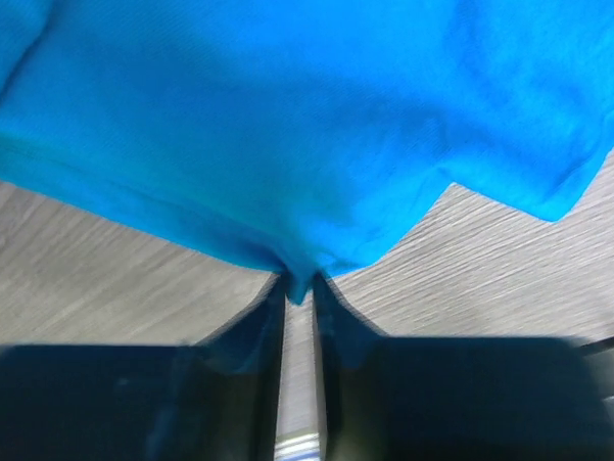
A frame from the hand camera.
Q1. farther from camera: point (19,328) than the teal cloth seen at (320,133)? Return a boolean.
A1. True

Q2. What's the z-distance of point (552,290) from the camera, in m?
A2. About 0.183 meters.

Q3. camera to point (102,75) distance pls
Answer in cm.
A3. About 8.6 centimeters.

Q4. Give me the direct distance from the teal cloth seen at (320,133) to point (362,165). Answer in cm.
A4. About 1.5 centimeters.

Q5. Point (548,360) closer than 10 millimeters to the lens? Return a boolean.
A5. False

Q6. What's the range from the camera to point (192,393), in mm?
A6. About 38 millimeters.

